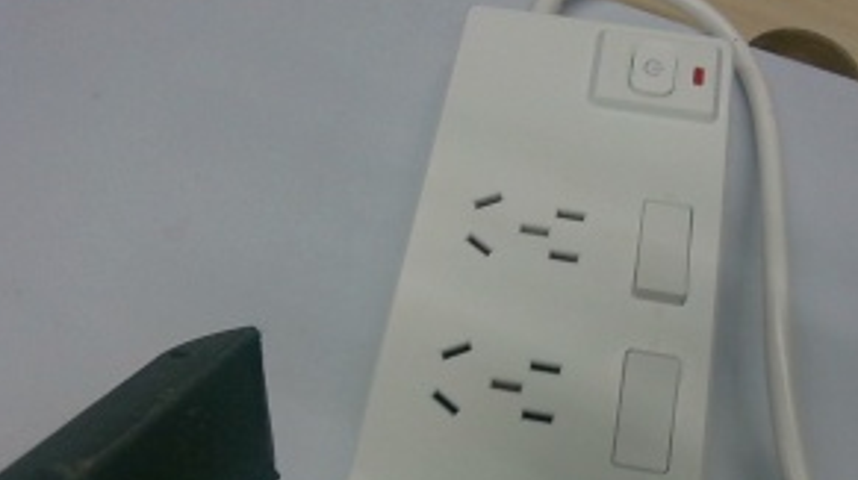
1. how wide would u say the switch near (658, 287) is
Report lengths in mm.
About 13mm.
